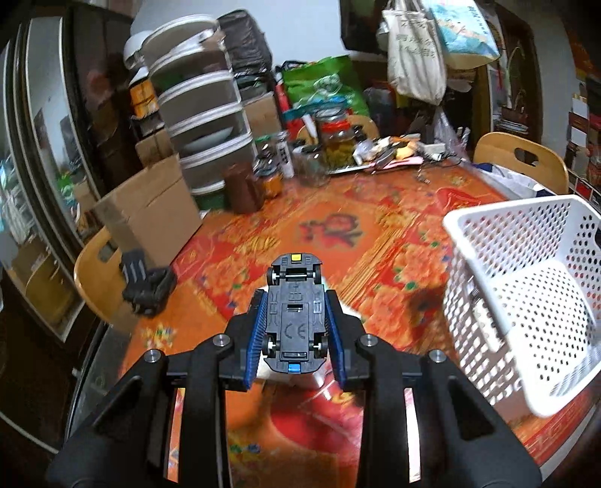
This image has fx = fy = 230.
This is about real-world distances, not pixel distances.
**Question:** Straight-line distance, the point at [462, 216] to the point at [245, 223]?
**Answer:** 52.8 centimeters

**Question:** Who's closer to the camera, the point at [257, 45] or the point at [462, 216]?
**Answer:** the point at [462, 216]

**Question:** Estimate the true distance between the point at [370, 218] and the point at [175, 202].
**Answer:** 50.2 centimeters

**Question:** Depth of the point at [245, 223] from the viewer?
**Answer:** 62.4 centimeters

